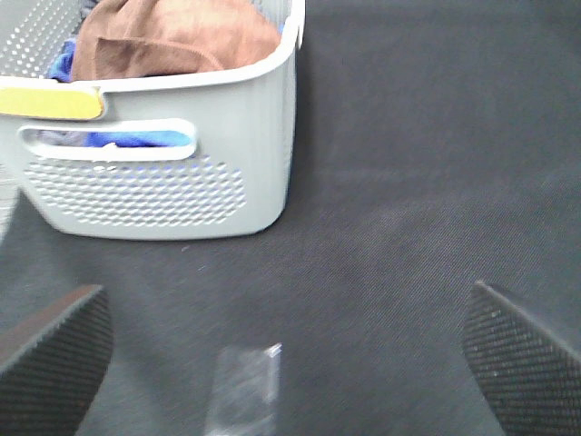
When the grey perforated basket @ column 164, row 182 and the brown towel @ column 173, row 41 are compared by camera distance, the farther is the brown towel.
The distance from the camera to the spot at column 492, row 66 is 22.9 inches.
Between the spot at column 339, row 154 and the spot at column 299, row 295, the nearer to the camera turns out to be the spot at column 299, row 295.
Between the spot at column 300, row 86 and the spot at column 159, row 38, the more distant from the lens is the spot at column 300, row 86.
